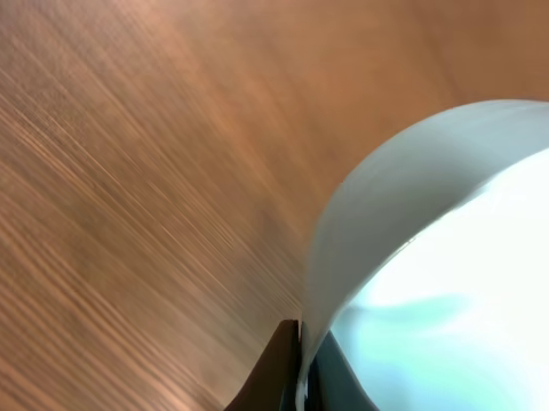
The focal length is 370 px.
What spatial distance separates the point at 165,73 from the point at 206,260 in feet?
0.382

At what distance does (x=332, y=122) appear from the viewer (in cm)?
22.3

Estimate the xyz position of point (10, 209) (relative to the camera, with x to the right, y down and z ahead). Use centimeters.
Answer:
(-14.8, 0.2, 22.2)

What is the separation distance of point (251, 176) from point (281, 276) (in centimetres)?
7.6

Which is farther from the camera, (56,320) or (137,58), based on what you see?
(56,320)

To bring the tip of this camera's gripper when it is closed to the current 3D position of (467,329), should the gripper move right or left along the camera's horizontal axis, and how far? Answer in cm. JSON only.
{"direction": "right", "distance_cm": 6.9}

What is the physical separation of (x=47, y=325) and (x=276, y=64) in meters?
0.220

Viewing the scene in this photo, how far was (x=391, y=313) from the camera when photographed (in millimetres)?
137

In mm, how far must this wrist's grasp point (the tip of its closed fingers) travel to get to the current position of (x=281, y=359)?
25

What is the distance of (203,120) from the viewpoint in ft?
0.704

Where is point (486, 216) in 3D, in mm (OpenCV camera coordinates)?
(69, 4, 115)

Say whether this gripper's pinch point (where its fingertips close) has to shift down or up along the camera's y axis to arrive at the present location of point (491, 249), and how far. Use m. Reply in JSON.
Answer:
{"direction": "up", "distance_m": 0.018}

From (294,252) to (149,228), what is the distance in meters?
0.094

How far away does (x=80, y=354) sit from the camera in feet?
0.865

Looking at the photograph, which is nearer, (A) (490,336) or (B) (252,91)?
(A) (490,336)

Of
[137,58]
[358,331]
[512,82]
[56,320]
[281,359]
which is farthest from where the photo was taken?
[56,320]

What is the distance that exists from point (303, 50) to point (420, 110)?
8.2 centimetres

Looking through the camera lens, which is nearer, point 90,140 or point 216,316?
point 90,140

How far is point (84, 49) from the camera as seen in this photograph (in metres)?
0.196

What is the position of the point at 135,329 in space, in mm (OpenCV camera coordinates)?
(-94, 85, 261)

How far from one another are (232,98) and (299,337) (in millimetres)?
156

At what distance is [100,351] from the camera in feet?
0.867

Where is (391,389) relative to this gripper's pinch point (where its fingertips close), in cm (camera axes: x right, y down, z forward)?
(3.5, 3.4, 3.7)

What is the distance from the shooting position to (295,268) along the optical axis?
10.13 inches

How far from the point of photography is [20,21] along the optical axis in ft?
0.619

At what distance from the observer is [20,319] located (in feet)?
0.815

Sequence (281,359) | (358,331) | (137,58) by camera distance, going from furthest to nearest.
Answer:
(137,58) > (358,331) > (281,359)
